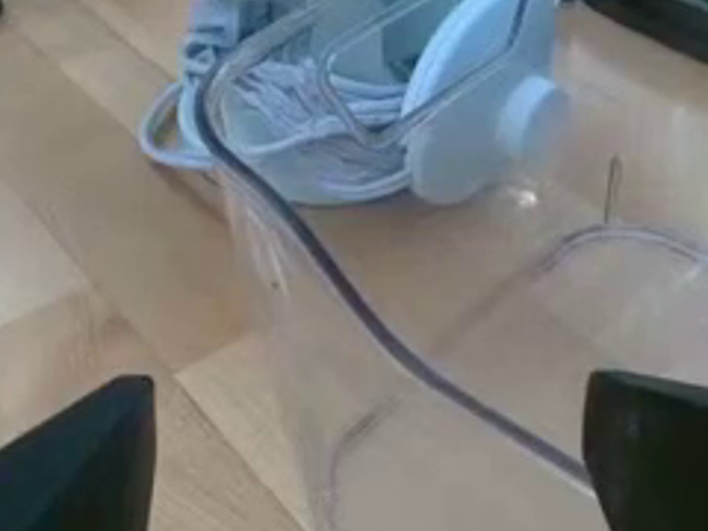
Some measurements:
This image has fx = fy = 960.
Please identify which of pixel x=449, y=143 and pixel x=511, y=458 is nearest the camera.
pixel x=511, y=458
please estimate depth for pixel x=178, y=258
~29.4 centimeters
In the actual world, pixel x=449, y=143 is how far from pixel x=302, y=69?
~4.7 centimeters
